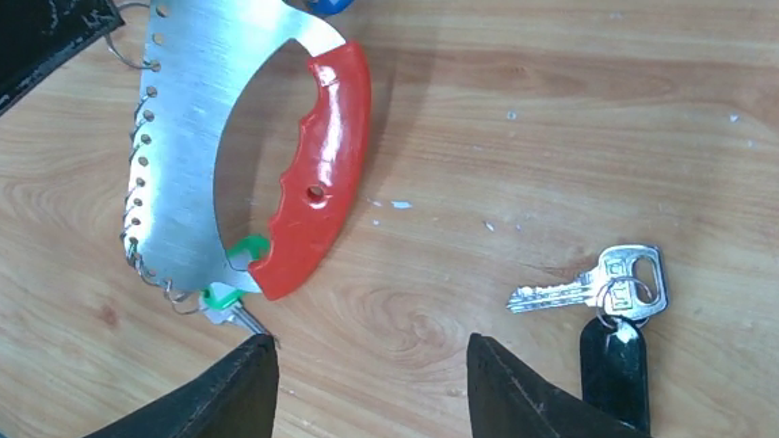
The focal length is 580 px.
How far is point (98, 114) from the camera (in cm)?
32.9
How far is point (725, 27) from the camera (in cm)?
17.3
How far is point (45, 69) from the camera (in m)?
0.181
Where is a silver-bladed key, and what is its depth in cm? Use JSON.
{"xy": [603, 285], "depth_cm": 19.2}
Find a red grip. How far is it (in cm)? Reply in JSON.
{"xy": [320, 179], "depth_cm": 22.1}
